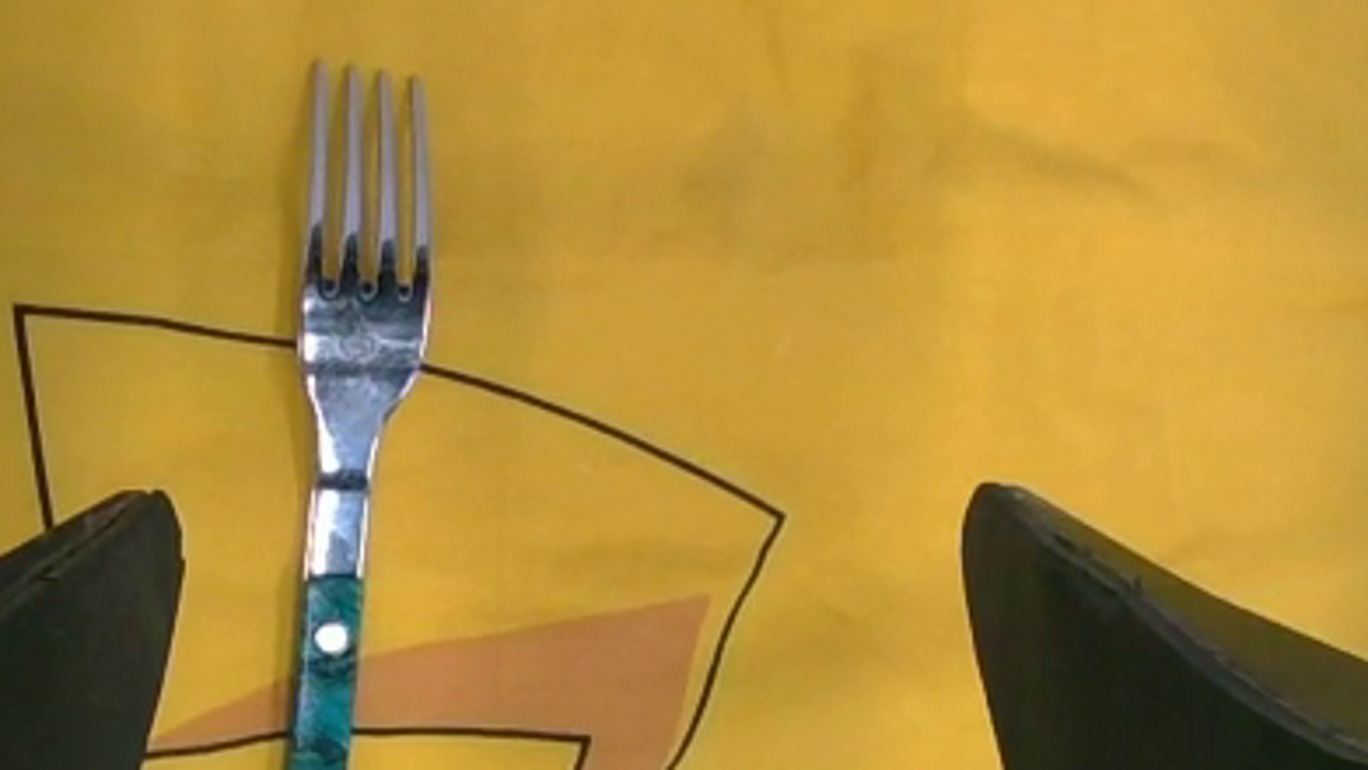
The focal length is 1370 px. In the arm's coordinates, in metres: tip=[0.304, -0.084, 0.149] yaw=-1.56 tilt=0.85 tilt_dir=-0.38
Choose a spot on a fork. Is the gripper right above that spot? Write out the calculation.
Fork: at (365, 306)
Spot straight below the gripper: (322, 384)
Gap right in the picture ≈ 0.008 m
Gap up in the picture ≈ 0.015 m
Picture right, in the arm's axes = (cos(yaw), sin(yaw)) = (cos(-1.56), sin(-1.56)) = (0.011, -1.000)
Picture up, in the arm's axes = (-sin(yaw), cos(yaw)) = (1.000, 0.011)
Move = gap right × picture right + gap up × picture up = 0.008 × (0.011, -1.000) + 0.015 × (1.000, 0.011) = (0.015, -0.008) m
Target = tip + move = (0.304, -0.084) + (0.015, -0.008) = (0.319, -0.092) m
Length of the move = √(0.015² + (-0.008)²) = 0.017 m
Lined up (within 0.02 m)? 0.017 < 0.02, so yes
